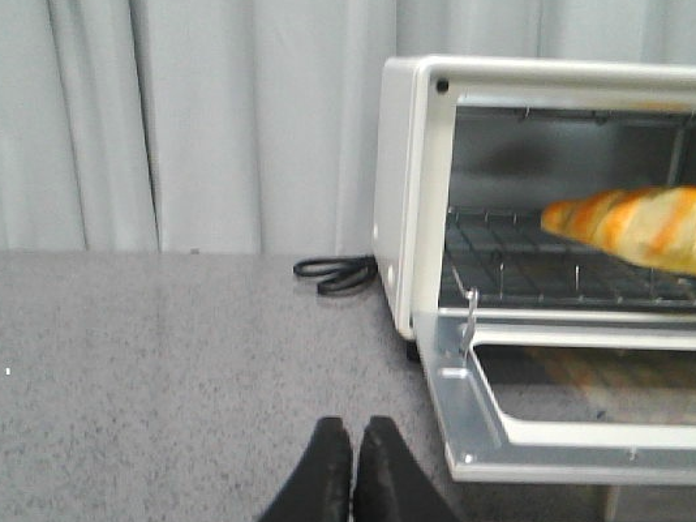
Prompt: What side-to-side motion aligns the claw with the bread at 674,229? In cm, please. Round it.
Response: 20 cm to the right.

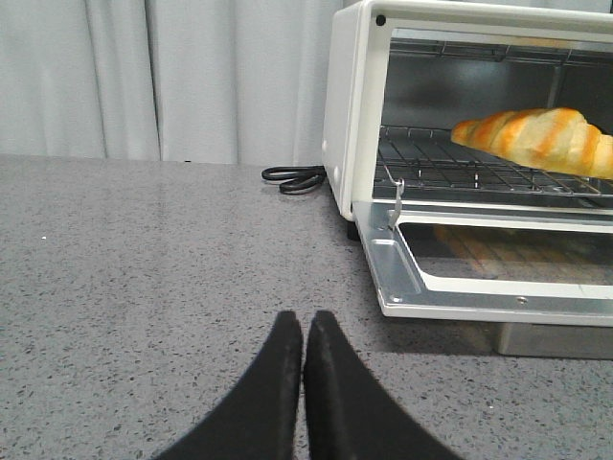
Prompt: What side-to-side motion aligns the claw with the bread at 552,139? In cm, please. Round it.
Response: 21 cm to the right.

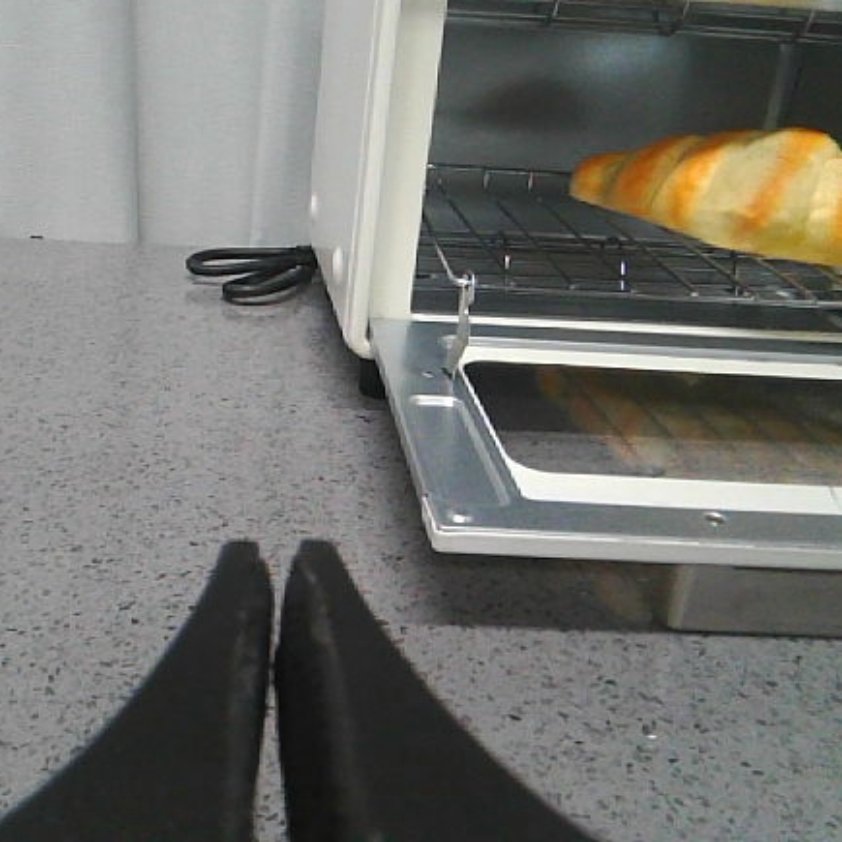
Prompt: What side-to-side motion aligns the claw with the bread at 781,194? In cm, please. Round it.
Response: 21 cm to the right.

